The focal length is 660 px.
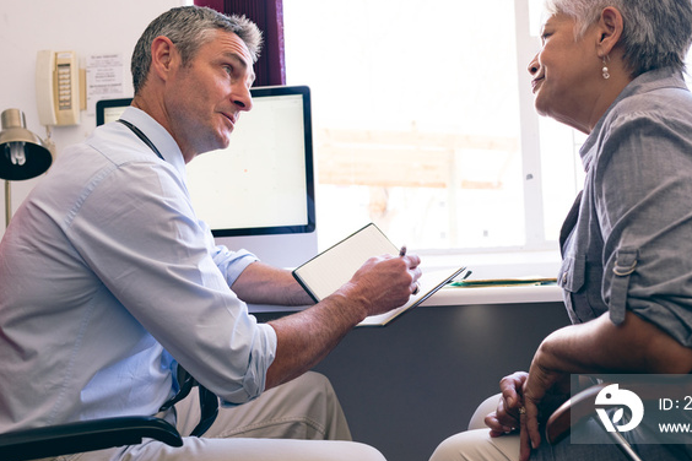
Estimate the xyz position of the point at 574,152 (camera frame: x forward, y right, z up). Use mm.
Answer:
(2521, 887, 302)

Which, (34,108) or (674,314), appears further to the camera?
(34,108)

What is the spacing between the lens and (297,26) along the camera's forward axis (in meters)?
2.73

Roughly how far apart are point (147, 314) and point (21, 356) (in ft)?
0.66

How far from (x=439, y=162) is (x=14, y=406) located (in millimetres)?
2066

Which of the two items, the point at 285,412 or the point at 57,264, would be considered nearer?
the point at 57,264

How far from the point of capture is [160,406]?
1.18 m

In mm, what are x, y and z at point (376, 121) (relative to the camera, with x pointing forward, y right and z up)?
(2758, 127, 454)

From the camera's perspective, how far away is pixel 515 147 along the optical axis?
2.63 m

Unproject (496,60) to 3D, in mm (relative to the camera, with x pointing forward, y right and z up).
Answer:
(2666, 613, 693)

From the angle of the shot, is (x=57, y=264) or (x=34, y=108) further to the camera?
(x=34, y=108)

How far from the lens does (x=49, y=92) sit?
2.32 meters

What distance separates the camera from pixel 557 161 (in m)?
2.54

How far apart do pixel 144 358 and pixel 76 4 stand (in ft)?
5.73

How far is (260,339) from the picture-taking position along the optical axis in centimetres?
102

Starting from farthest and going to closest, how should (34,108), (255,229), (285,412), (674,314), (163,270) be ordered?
(34,108) > (255,229) > (285,412) > (163,270) > (674,314)

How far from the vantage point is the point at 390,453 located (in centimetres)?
211

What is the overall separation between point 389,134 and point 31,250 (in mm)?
1919

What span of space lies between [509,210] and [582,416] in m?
1.84

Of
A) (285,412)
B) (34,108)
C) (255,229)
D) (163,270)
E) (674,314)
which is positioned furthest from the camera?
(34,108)

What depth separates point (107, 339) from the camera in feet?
3.42

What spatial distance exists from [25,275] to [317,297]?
1.72 ft

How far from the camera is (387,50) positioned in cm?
272
